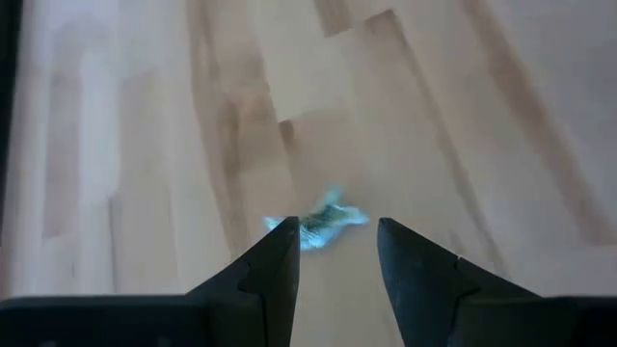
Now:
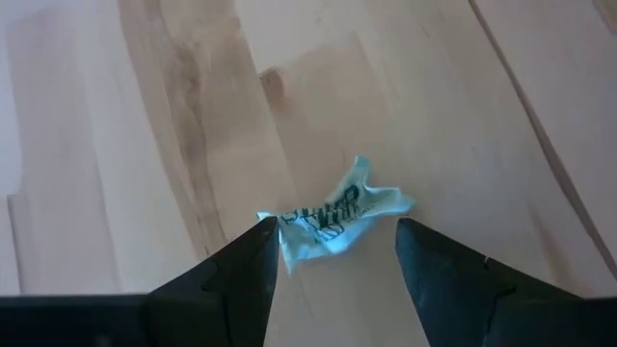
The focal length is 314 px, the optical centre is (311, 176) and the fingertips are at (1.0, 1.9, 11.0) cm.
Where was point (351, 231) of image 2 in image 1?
[327, 234]
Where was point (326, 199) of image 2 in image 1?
[310, 211]
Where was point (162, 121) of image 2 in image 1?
[213, 150]
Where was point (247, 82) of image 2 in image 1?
[270, 127]
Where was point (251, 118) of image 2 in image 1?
[271, 150]
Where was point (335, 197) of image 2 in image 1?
[316, 210]
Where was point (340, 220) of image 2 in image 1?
[319, 226]
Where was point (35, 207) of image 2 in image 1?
[125, 209]
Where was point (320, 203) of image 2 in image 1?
[307, 214]
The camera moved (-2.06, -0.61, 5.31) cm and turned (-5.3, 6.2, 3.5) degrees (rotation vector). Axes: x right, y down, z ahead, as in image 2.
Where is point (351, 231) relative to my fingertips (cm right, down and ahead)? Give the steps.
Match in image 1: (327, 234)
Lens distortion: small
With the camera's turn undone = (327, 234) rotated by (5.3, -6.2, -3.5) degrees = (296, 204)
Disparity in x = 296 - 351 = -55 px
Pixels from centre = 296 - 311 = -15 px
Depth = (focal length · move right - pixels from centre · move ahead) / disparity = (314 · (-2.06) - (-15) · 5.31) / (-55) = (-646.84 - (-79.65)) / (-55) = -567.19 / (-55) = 10.3 cm
Right of the camera = (x - centre x) · depth / focal length = (351 - 311) · 10.3 / 314 = 1.3 cm
Down from the camera = (y - centre y) · depth / focal length = (231 - 176) · 10.3 / 314 = 1.8 cm
Offset = (right, down, depth) - fingertips = (1.3, 1.8, 10.3) - (1.0, 1.9, 11.0) = (0.3, -0.1, -0.7) cm
Is that point where the fingertips would close? yes
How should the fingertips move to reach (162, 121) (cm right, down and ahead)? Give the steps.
Match in image 1: (213, 150)
Lens distortion: small
With the camera's turn undone = (213, 150) rotated by (5.3, -6.2, -3.5) degrees = (170, 126)
Disparity in x = 170 - 162 = 8 px, too small to triangulate
Depth ≈ 13.5 cm
Right of the camera = (x - centre x) · depth / focal length = (162 - 311) · 13.5 / 314 = -6.4 cm
Down from the camera = (y - centre y) · depth / focal length = (121 - 176) · 13.5 / 314 = -2.4 cm
Offset = (right, down, depth) - fingertips = (-6.4, -2.4, 13.5) - (1.0, 1.9, 11.0) = (-7.4, -4.3, 2.5) cm
Is that point where the fingertips would close? no
